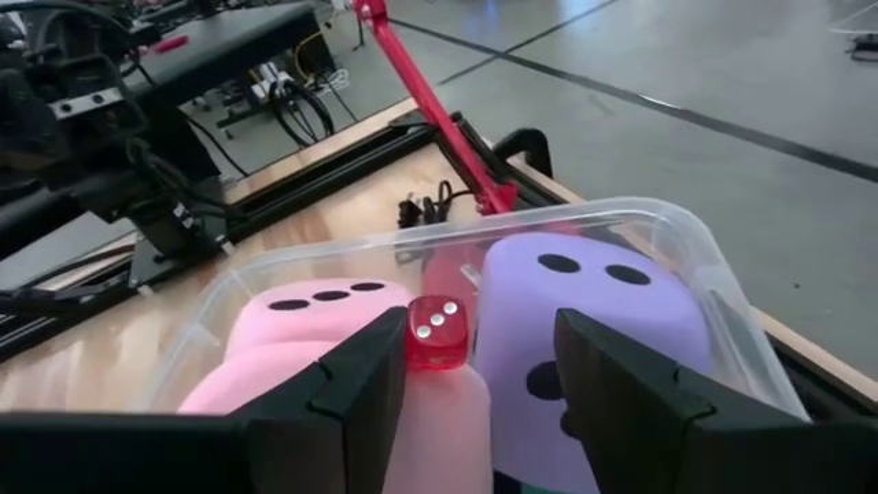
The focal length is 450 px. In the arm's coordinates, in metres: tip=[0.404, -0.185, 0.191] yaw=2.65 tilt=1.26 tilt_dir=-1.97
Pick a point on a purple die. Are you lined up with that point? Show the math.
Purple die: pixel (550, 272)
Going straight down, the gripper lands at: (532, 471)
Error right in the image ~ 0.022 m
Error up in the image ~ 0.048 m
Image right, in the arm's axes = (cos(yaw), sin(yaw)) = (cos(2.65), sin(2.65)) = (-0.882, 0.472)
Image up, in the arm's axes = (-sin(yaw), cos(yaw)) = (-0.472, -0.882)
Move = error right * image right + error up * image up = 0.022 * (-0.882, 0.472) + 0.048 * (-0.472, -0.882) = (-0.042, -0.032) m
New position = tip + move = (0.404, -0.185) + (-0.042, -0.032) = (0.362, -0.217) m
Distance to move = sqrt((-0.042)**2 + (-0.032)**2) = 0.053 m
Lined up (within 0.02 m)? 0.053 >= 0.02, so no
